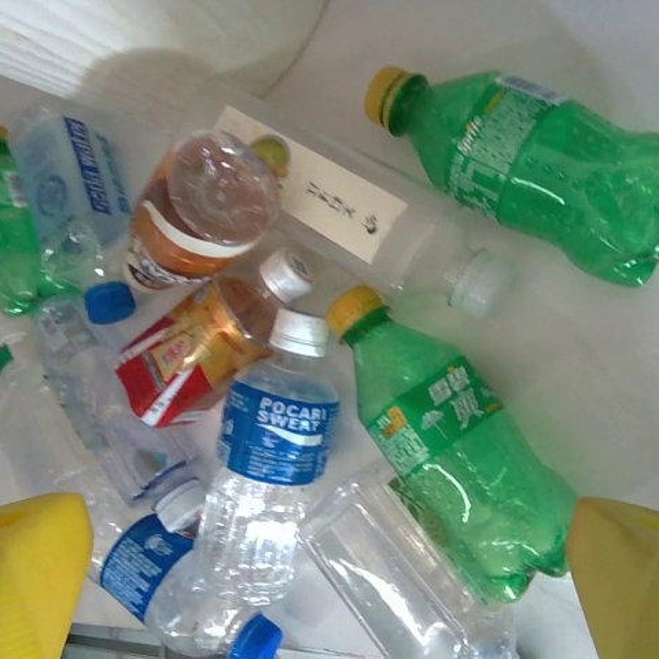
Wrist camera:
**Imagine walking toward the camera from a point far beyond both objects along its line of sight. Which would you reach second, the green bottle located at (519,151) or the blue cap located at (110,302)?**
The green bottle

**With one ping from a sonar on the camera, would it pick up the echo off the blue cap located at (110,302) before the one off the green bottle located at (519,151)?**
No

**If this photo were flipped horizontally, which side of the blue cap located at (110,302) would the green bottle located at (519,151) appear on, right or left?**
Left

**Which way would a fan aimed from the green bottle located at (519,151) at the blue cap located at (110,302) push the air, right or left as seen by the camera?**
Left

